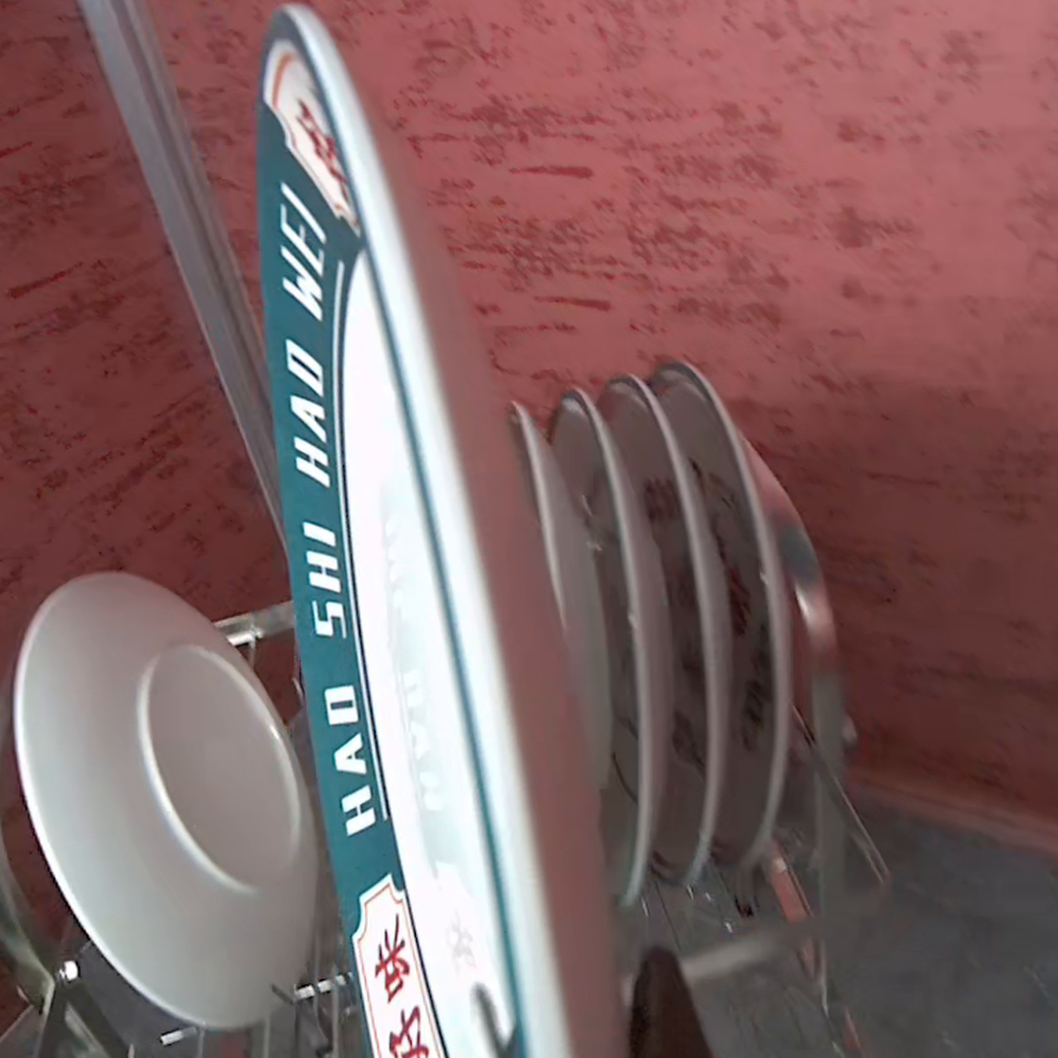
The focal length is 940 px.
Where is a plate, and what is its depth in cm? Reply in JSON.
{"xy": [155, 757], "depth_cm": 34.4}
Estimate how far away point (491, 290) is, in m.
0.69
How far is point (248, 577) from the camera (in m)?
0.92
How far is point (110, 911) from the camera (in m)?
0.31
